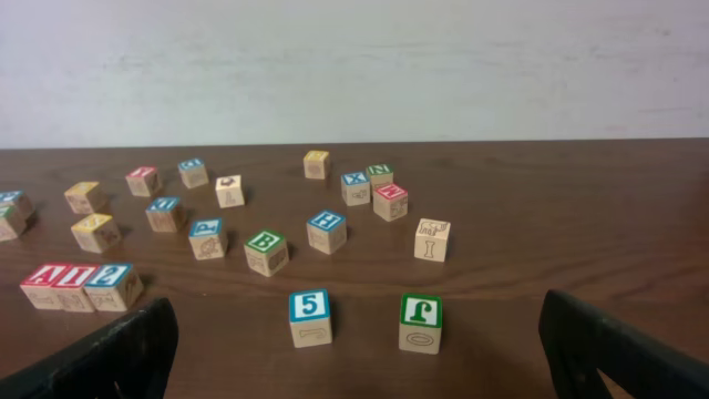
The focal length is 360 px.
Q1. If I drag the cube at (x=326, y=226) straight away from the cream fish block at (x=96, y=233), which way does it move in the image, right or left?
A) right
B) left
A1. A)

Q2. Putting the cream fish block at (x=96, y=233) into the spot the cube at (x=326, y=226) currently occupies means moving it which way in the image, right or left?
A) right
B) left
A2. A)

